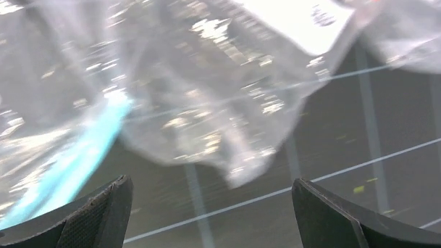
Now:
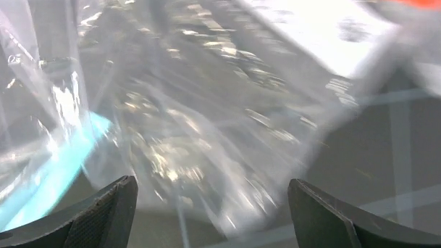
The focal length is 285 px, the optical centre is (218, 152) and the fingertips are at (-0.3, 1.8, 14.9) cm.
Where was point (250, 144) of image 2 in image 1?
[247, 113]
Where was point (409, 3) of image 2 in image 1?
out of view
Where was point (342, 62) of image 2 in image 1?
[316, 41]
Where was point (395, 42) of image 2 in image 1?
[356, 25]
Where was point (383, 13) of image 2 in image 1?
[345, 2]
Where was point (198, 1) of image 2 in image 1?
[195, 0]
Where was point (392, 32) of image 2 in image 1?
[353, 17]
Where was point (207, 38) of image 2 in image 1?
[205, 29]
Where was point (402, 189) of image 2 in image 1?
[374, 151]
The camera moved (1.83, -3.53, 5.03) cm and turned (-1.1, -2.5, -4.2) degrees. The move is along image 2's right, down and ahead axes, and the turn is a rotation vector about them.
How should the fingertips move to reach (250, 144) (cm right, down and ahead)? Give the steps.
Match in image 1: (247, 113)
Lens distortion: small
Without the rotation = (247, 113) rotated by (1.1, 2.5, 4.2) degrees = (263, 110)
Parallax in y = 110 - 144 = -34 px
Pixels from centre = 110 - 152 = -42 px
Depth = (focal length * move down - pixels from centre * move ahead) / parallax = (285 * (-3.53) - (-42) * 5.03) / (-34) = (-1006.05 - (-211.26)) / (-34) = -794.79 / (-34) = 23.4 cm
Right of the camera = (x - centre x) * depth / focal length = (250 - 218) * 23.4 / 285 = 2.6 cm
Down from the camera = (y - centre y) * depth / focal length = (144 - 152) * 23.4 / 285 = -0.7 cm
Offset = (right, down, depth) - fingertips = (2.6, -0.7, 23.4) - (-0.3, 1.8, 14.9) = (2.9, -2.5, 8.5) cm
Would closing now pinch that exact spot? no
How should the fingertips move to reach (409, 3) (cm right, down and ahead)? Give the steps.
Match in image 1: out of view, so can't triangulate
Depth by eye: about 23.7 cm
Right of the camera: about 16.1 cm
Down from the camera: about -12.5 cm
Offset = (right, down, depth) - fingertips = (16.1, -12.5, 23.7) - (-0.3, 1.8, 14.9) = (16.4, -14.3, 8.8) cm
Would closing now pinch that exact spot? no
